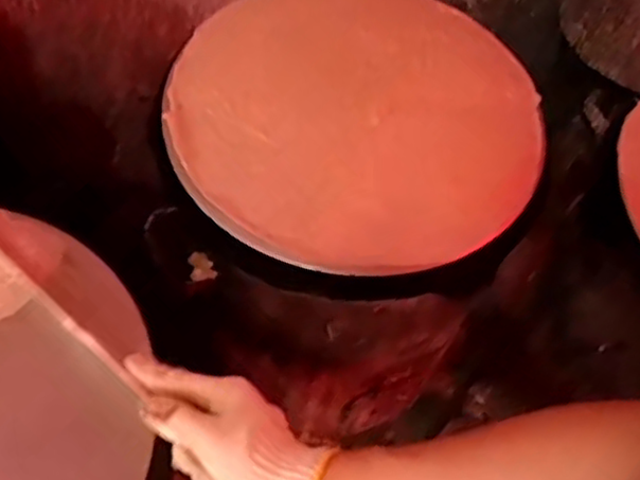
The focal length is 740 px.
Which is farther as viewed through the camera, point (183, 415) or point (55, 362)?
point (55, 362)

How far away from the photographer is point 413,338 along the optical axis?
0.833 m

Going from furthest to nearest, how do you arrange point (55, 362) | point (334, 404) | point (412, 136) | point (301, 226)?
point (334, 404)
point (412, 136)
point (301, 226)
point (55, 362)

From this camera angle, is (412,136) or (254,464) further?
(412,136)

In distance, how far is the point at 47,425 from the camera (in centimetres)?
55.6

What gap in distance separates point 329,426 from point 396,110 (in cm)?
49.0

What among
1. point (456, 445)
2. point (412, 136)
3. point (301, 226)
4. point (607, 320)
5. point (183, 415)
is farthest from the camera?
point (607, 320)

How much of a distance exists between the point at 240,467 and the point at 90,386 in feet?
0.548

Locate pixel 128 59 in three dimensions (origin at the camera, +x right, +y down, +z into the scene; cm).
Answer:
(-35.0, -33.0, 133.9)

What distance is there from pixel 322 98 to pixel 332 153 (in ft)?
0.223

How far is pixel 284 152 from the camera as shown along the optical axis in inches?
27.15

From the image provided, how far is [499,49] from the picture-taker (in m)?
0.770

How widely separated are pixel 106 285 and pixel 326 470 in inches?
9.95

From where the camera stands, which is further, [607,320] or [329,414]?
[329,414]

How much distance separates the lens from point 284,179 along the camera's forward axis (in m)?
0.675

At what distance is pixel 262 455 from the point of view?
46.8 cm

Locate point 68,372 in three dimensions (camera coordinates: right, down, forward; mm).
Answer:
(-195, 102, 579)

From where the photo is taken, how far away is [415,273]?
2.089 ft

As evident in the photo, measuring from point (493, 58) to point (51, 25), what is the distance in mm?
805

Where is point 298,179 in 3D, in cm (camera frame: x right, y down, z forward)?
(-2.0, -5.6, 67.6)

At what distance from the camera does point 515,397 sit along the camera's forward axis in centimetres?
110.0

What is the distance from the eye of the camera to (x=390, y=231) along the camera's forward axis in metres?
0.661

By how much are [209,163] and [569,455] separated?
0.406 meters
